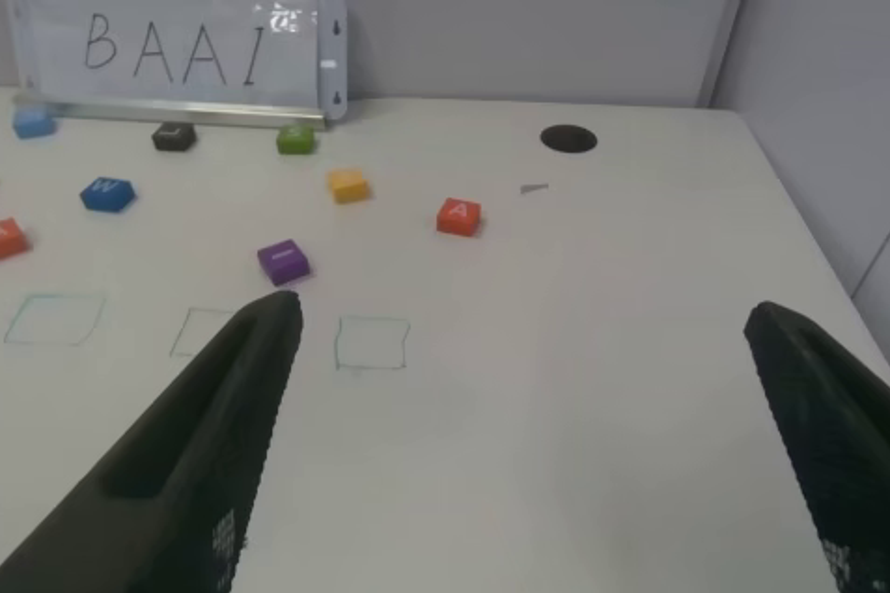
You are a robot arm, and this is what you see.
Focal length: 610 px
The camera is 307 mm above the table.
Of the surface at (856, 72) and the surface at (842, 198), the surface at (842, 198) is lower.
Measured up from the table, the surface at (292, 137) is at 17 mm.
